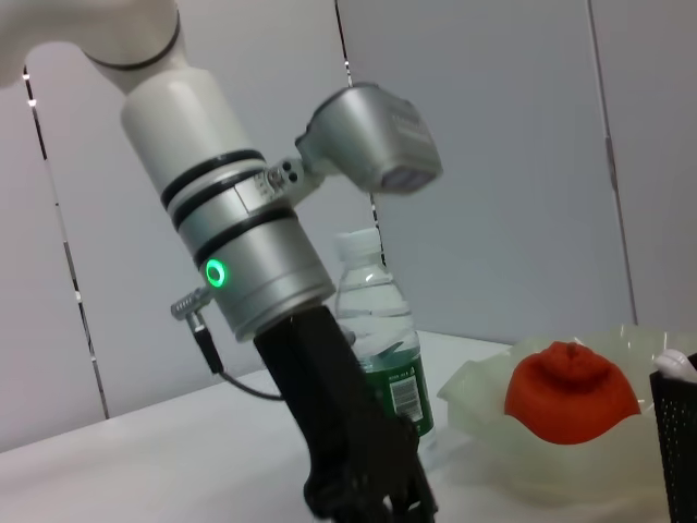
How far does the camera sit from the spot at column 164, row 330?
835 mm
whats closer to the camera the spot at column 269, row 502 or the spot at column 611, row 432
the spot at column 611, row 432
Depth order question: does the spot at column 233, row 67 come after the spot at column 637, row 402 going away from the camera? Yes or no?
yes
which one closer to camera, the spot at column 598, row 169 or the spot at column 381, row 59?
the spot at column 598, row 169
